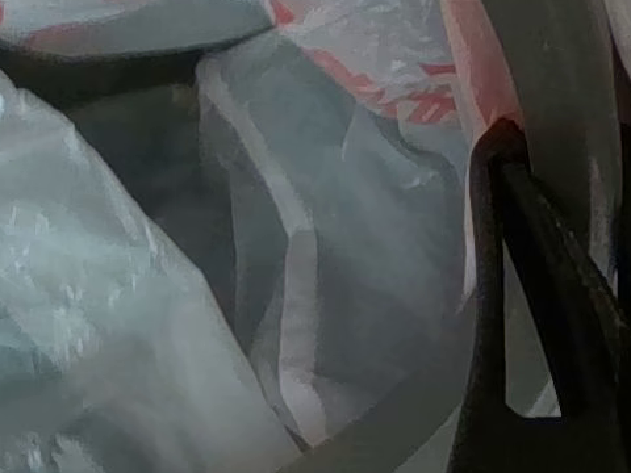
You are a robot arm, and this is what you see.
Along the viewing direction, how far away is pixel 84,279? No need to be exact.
Approximately 23 cm

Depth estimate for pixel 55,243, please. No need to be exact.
Approximately 23 cm

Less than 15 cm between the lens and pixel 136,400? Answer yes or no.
No

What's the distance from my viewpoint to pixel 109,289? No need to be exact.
Approximately 23 cm

